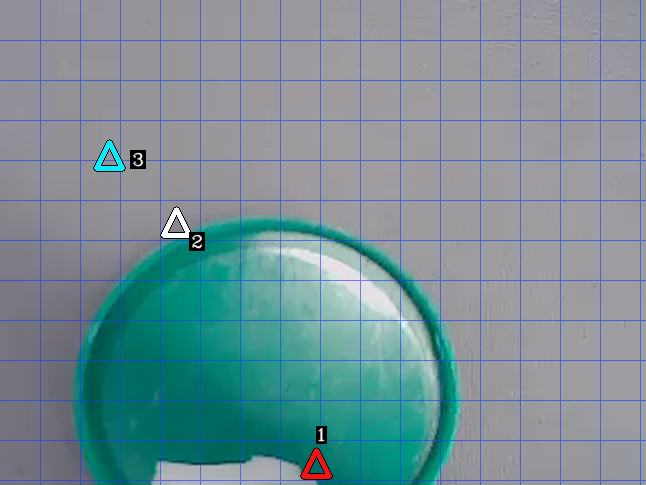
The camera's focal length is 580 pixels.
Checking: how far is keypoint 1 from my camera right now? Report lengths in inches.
That's 4.7 inches.

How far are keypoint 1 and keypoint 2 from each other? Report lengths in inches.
Around 2.5 inches.

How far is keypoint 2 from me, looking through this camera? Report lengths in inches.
Close to 4.9 inches.

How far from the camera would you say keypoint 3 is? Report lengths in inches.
Close to 4.9 inches.

